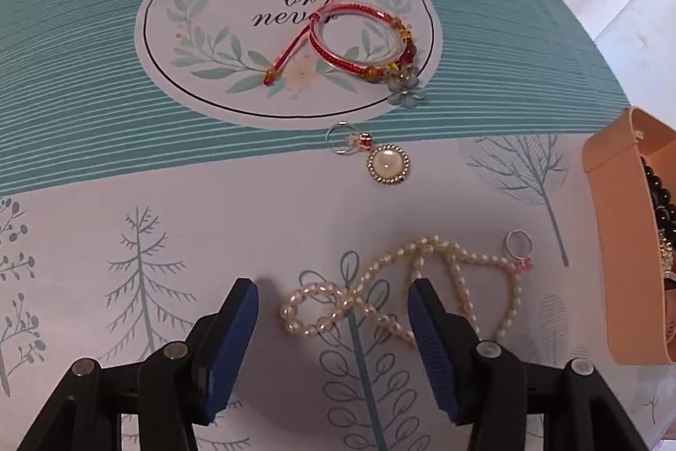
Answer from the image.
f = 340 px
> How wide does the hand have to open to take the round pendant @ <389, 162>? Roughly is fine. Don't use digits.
Twenty millimetres
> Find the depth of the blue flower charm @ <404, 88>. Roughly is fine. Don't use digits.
One hundred sixty-nine millimetres
